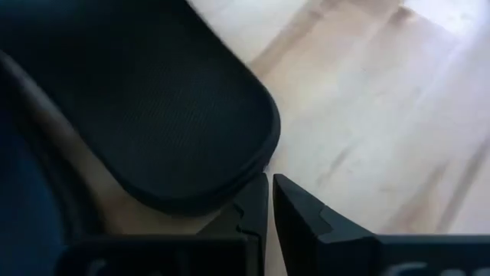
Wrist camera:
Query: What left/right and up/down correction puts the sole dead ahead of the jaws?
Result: 2.3 inches to the left; 1.2 inches up
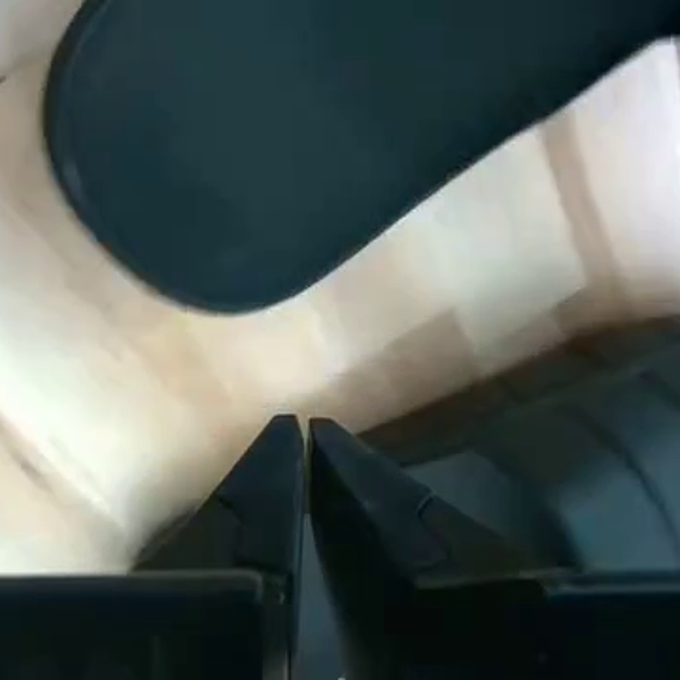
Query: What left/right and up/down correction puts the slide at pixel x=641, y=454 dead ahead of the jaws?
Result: 3.7 inches to the right; 1.3 inches down
